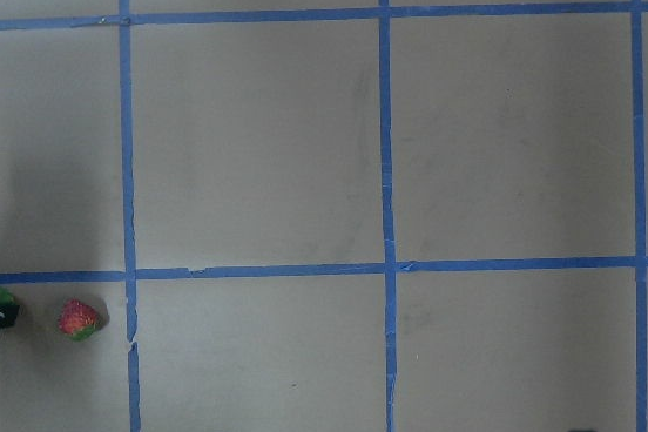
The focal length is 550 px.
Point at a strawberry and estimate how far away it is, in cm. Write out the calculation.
Pixel: (79, 318)
Endpoints: (61, 313), (95, 329)
Apparent size = √((95 − 61)² + (329 − 313)²) = 38 px
Physical size ≈ 3.2 cm
Distance from the camera = focal length × physical size ÷ apparent size = 550 × 3.2 ÷ 38 = 46.3 cm
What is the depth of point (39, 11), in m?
0.50
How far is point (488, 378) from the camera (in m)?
0.51
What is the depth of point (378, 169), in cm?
50.9
